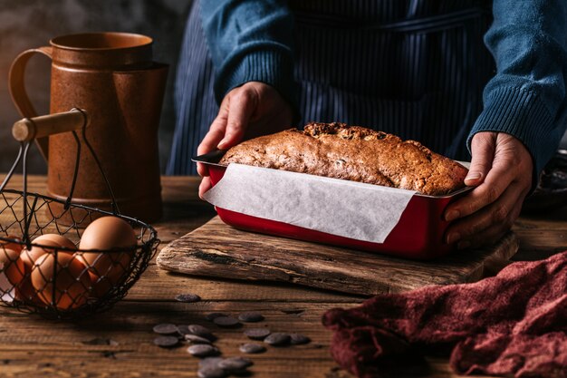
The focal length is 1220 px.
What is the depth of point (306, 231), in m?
1.148
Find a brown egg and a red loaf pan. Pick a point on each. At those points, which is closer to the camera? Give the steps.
Brown egg: at (107, 260), depth ≈ 98.1 cm
Red loaf pan: at (397, 244), depth ≈ 111.0 cm
Comparison: 98.1 < 111.0
Closer: brown egg
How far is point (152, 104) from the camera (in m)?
1.251
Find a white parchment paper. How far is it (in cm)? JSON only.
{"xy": [312, 201], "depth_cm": 112.3}
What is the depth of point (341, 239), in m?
1.135
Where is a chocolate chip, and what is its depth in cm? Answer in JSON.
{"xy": [235, 363], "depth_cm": 92.4}
